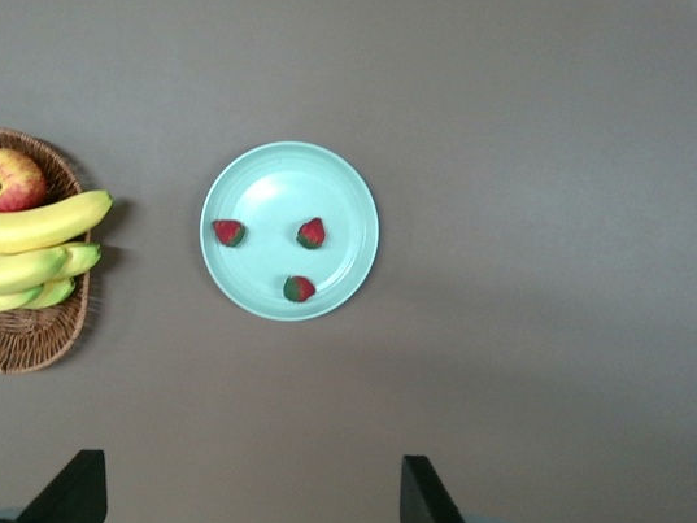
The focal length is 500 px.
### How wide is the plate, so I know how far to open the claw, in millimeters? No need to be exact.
202 millimeters.

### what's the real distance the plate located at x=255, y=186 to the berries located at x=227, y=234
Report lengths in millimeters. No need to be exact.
64 millimeters.

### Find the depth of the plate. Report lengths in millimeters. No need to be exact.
573 millimeters.

